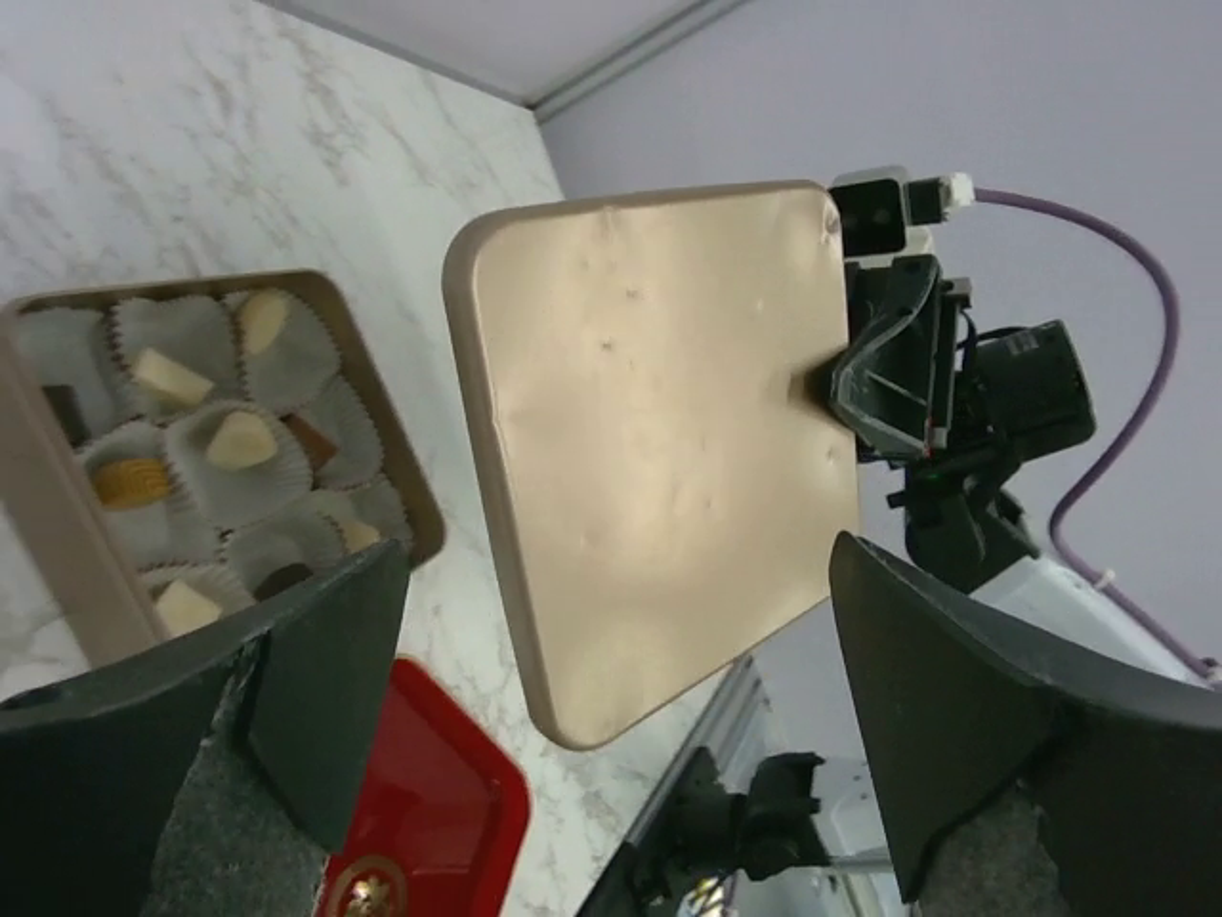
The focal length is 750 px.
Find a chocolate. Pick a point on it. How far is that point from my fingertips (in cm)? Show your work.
Where the fingertips would meet: at (613, 555), depth ≈ 14.9 cm
Chocolate: at (239, 444), depth ≈ 39.1 cm
Ahead = object depth - fingertip depth = 39.1 - 14.9 = 24.2 cm
Right of the fingertips ≈ -19.9 cm
Down from the fingertips ≈ -2.8 cm
Distance = sqrt(ahead^2 + right^2 + down^2) = sqrt(24.2^2 + (-19.9)^2 + (-2.8)^2) = 31.5 cm
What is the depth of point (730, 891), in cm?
71.8
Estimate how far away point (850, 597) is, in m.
0.14
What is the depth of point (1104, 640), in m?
0.45
